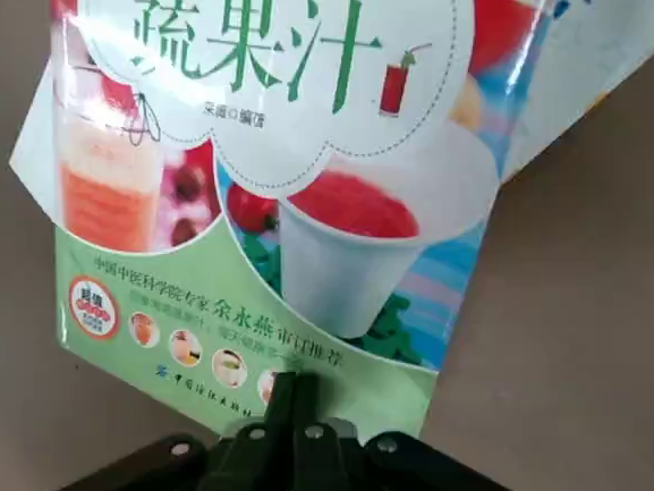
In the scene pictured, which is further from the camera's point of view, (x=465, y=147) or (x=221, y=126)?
(x=221, y=126)

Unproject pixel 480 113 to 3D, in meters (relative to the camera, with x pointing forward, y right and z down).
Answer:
(0.112, 0.039, -0.034)

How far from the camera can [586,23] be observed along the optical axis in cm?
10.5

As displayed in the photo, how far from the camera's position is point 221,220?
0.15 m

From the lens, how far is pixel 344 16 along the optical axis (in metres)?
0.12

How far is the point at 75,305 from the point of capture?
0.618 feet

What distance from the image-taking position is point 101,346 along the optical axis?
189mm

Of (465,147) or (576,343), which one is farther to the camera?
(576,343)

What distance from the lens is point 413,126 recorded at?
11.8cm

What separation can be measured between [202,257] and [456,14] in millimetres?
109

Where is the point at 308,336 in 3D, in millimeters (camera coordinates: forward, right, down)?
(146, -6, 30)

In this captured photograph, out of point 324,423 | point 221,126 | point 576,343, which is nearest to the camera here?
point 324,423

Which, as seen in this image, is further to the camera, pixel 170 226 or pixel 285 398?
pixel 170 226

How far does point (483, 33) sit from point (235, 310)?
0.375 feet

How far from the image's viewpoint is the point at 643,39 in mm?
105

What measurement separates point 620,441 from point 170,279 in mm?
176

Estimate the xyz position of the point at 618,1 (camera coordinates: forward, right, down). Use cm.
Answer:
(10.3, 7.0, -5.8)

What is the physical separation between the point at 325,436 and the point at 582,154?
12.4cm

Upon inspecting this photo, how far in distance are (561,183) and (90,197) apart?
0.574 ft

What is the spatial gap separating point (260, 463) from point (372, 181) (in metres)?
0.08

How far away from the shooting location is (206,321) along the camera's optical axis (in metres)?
0.16

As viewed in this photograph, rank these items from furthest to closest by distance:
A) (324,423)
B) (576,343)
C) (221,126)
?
(576,343)
(221,126)
(324,423)

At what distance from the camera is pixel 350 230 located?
0.432ft
